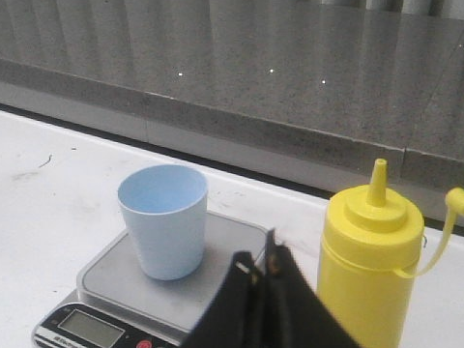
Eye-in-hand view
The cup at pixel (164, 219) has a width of 65 mm.
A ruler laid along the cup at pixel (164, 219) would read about 102 mm.
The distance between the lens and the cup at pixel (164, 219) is 371 mm.
